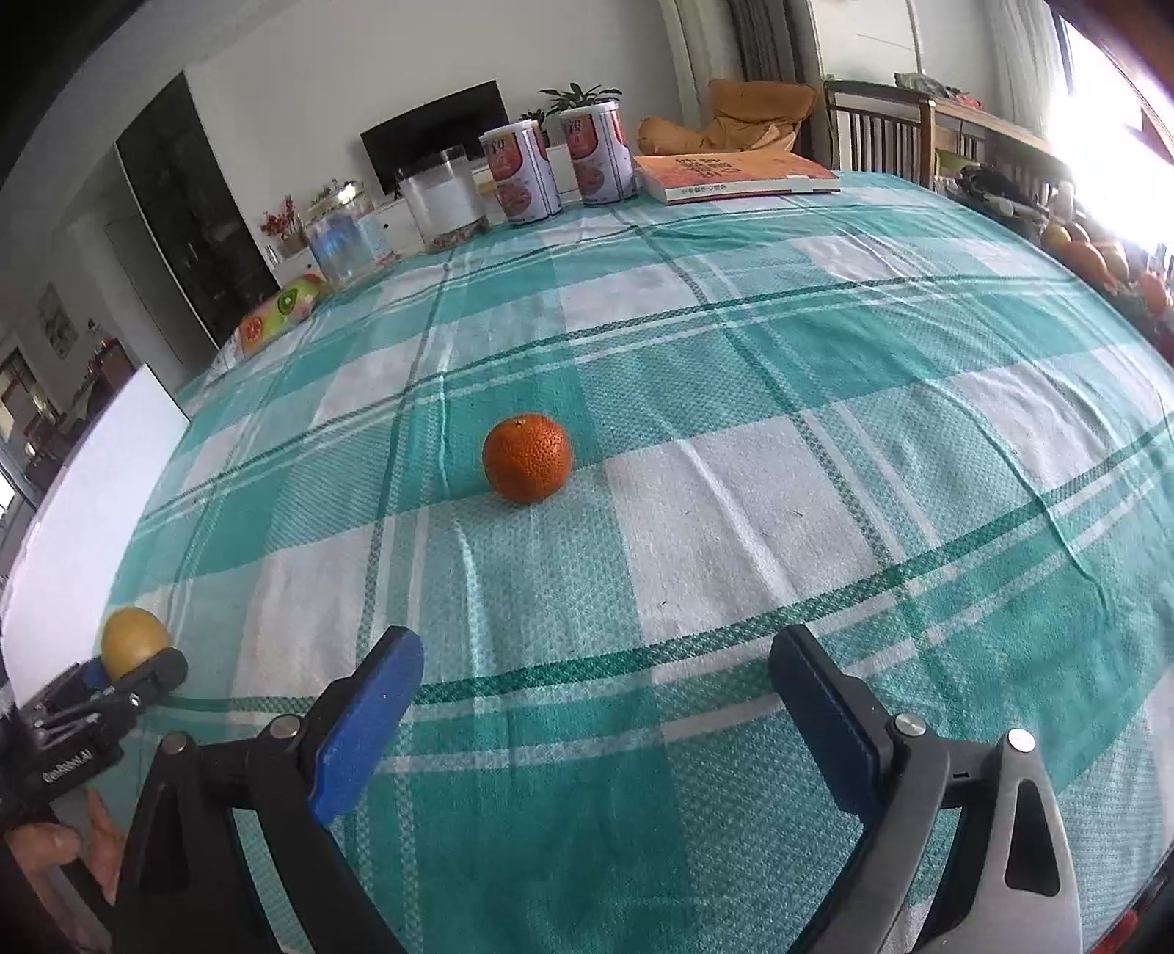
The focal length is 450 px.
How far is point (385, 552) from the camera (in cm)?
16.4
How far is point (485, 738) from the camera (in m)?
0.111
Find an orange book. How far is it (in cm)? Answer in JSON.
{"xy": [727, 177], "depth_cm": 35.0}
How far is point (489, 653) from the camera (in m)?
0.130
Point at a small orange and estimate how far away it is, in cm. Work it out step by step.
Position in the image: (527, 457)
Opposite edges: (483, 469), (572, 448)
Apparent span = sqrt((572 - 483)**2 + (469 - 448)**2) = 91 px
Physical span ~ 3.2 cm
Distance from the camera = focal length * physical span / apparent span = 450 * 3.2 / 91 = 15.8 cm
